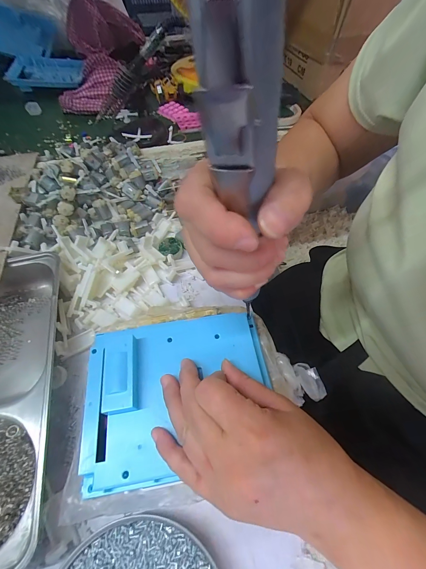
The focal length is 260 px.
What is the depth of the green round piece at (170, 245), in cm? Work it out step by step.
Opposite edges: (158, 247), (183, 247)
Real size ≈ 3.4 cm
Size in the image = 183 − 158 = 25 px
Depth = focal length × real size ÷ size in the image = 260 × 3.4 ÷ 25 = 35.4 cm
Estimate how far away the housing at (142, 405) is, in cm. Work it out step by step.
Opposite edges: (87, 386), (270, 386)
Real size ≈ 15.4 cm
Size in the image = 270 − 87 = 183 px
Depth = focal length × real size ÷ size in the image = 260 × 15.4 ÷ 183 = 21.9 cm
